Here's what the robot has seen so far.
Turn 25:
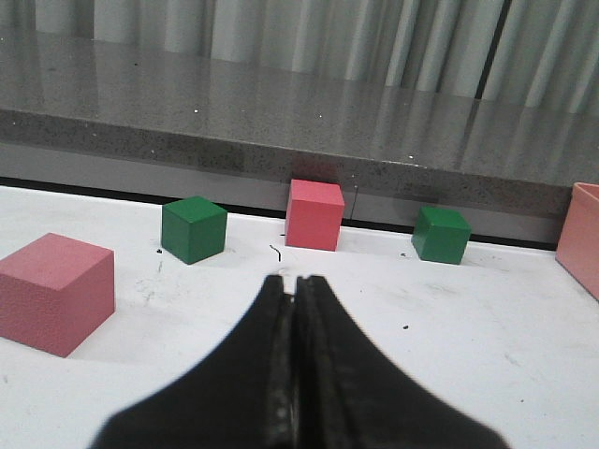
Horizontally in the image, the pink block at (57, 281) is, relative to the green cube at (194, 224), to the left.
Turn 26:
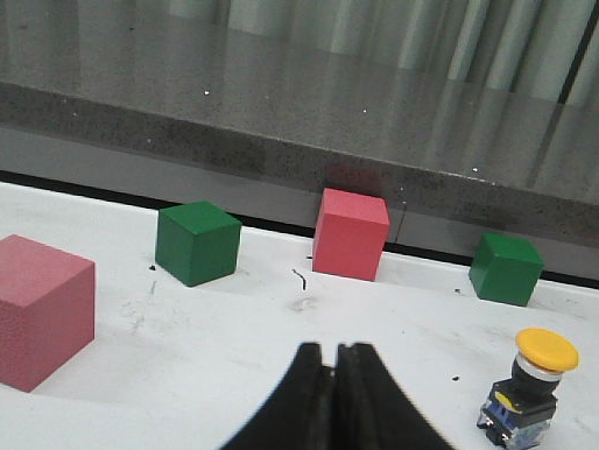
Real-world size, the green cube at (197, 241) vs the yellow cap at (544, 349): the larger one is the green cube.
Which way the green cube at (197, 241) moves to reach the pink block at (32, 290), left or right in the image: left.
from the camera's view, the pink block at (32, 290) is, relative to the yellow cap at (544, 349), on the left.
